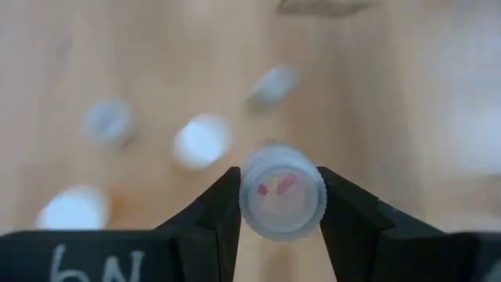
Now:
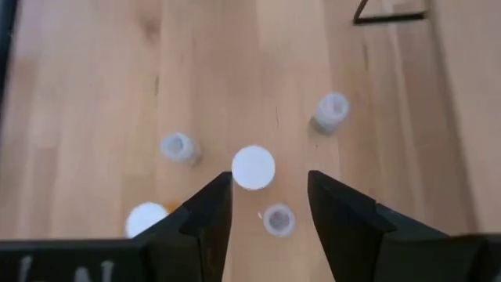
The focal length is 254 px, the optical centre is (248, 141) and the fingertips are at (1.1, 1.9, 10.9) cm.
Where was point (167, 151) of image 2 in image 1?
[92, 130]
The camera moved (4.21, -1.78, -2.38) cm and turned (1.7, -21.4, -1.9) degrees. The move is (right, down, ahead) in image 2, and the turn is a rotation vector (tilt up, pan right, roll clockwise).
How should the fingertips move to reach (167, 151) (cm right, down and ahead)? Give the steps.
Same point in image 1: (92, 130)
Lens distortion: small
With the camera's turn undone = (92, 130) rotated by (-1.7, 21.4, 1.9) degrees = (203, 136)
Disparity in x = 203 - 167 = 36 px
Pixels from centre = 203 - 248 = -45 px
Depth = (focal length * move right - pixels from centre * move ahead) / disparity = (254 * 4.21 - (-45) * (-2.38)) / 36 = (1069.34 - 107.1) / 36 = 962.24 / 36 = 26.7 cm
Right of the camera = (x - centre x) * depth / focal length = (167 - 248) * 26.7 / 254 = -8.5 cm
Down from the camera = (y - centre y) * depth / focal length = (151 - 141) * 26.7 / 254 = 1.1 cm
From the fingertips = (right, down, depth) - fingertips = (-8.5, 1.1, 26.7) - (1.1, 1.9, 10.9) = (-9.6, -0.8, 15.8) cm
Between the fingers? no
